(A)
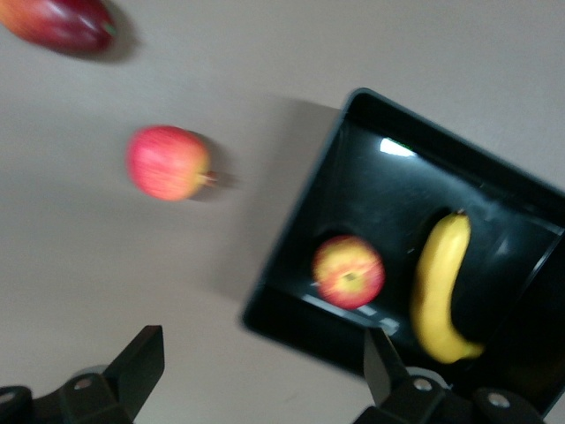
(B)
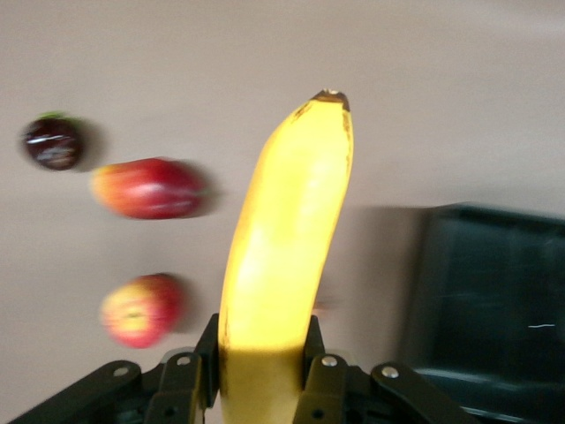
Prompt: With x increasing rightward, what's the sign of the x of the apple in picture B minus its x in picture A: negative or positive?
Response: Negative.

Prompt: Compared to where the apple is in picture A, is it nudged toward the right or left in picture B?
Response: Left.

